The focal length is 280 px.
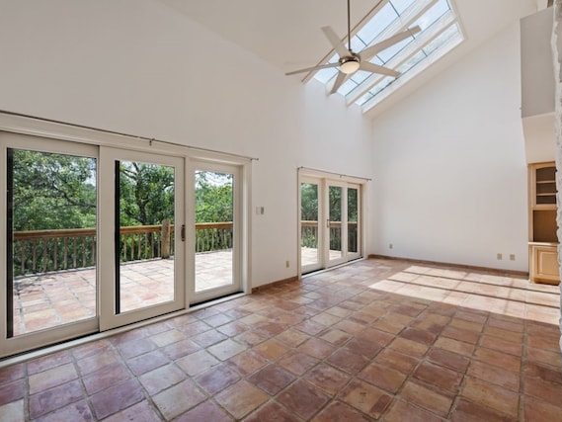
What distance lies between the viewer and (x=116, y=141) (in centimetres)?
283

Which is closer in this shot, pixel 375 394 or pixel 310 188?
pixel 375 394

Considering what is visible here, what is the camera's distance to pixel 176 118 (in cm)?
331

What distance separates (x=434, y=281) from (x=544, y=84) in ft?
11.1

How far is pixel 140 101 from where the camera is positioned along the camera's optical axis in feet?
9.81

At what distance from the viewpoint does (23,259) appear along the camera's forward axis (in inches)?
95.6

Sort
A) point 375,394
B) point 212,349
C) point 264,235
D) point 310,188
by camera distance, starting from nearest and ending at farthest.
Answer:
1. point 375,394
2. point 212,349
3. point 264,235
4. point 310,188

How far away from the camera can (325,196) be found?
19.4 ft

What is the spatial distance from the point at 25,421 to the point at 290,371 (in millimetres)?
1768

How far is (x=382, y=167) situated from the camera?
7.25 meters

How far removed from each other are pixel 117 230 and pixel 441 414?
3.20 m

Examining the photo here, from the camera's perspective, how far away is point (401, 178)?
274 inches

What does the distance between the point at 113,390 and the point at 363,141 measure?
22.2 feet

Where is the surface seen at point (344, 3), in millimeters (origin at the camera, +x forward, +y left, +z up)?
(3682, -813, 2697)

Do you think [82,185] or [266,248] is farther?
[266,248]

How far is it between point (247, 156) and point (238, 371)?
112 inches

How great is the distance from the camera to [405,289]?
4.60 metres

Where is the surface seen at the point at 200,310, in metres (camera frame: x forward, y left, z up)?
(3.52, 1.03, -1.27)

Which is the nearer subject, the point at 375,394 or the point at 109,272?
the point at 375,394

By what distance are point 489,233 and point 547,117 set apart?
366cm

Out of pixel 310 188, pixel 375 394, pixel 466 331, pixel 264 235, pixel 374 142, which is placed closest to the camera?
pixel 375 394

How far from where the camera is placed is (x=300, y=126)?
518 centimetres

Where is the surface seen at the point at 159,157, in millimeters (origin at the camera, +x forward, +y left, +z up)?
(3264, 1452, 635)
